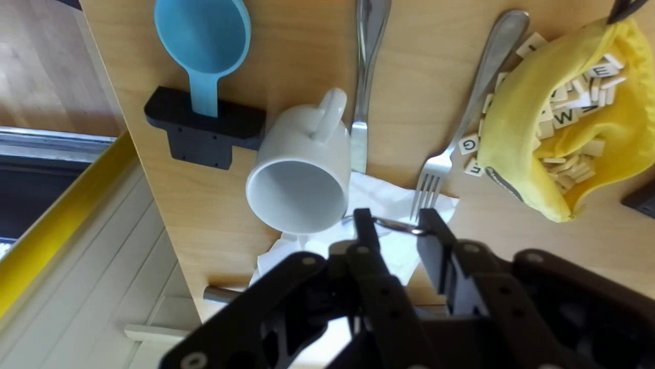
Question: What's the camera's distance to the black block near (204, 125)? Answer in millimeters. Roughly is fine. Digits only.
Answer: 336

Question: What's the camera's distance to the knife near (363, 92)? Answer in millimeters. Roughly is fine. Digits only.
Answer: 343

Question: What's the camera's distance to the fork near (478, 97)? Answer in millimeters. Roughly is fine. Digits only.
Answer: 328

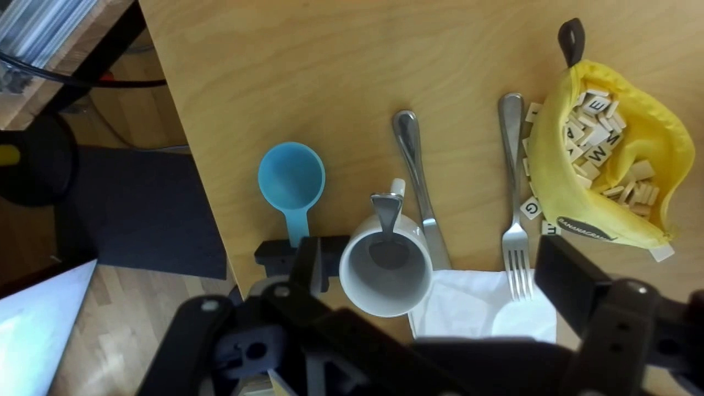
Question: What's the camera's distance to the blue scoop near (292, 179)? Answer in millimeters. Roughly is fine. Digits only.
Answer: 448

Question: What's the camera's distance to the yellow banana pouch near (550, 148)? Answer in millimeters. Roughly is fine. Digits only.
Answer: 369

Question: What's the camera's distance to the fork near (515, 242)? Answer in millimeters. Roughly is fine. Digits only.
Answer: 432

